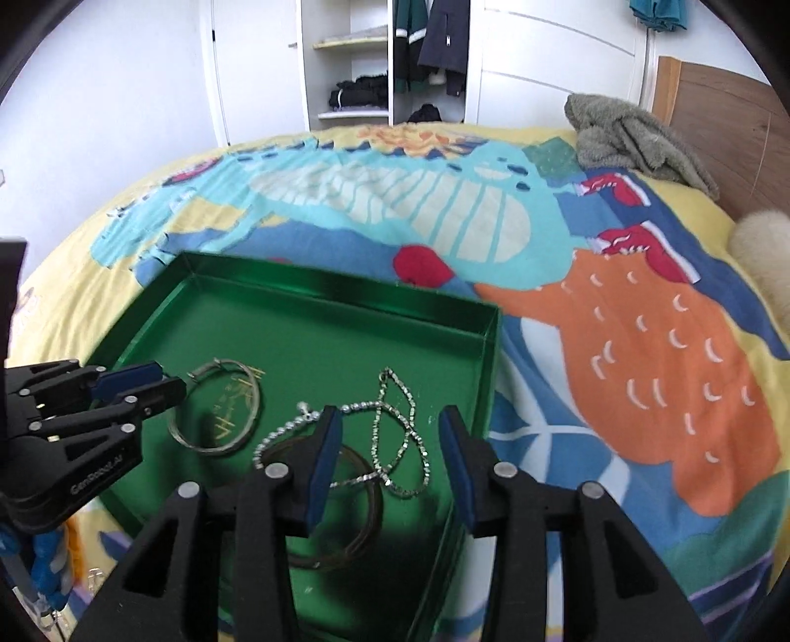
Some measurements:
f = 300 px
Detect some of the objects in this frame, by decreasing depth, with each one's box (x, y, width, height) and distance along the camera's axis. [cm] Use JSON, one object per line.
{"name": "black folded clothing", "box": [329, 74, 60, 35], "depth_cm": 106.5}
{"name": "green tray", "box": [90, 253, 411, 389], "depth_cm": 21.1}
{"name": "brown bangle bracelet", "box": [262, 437, 121, 133], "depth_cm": 12.1}

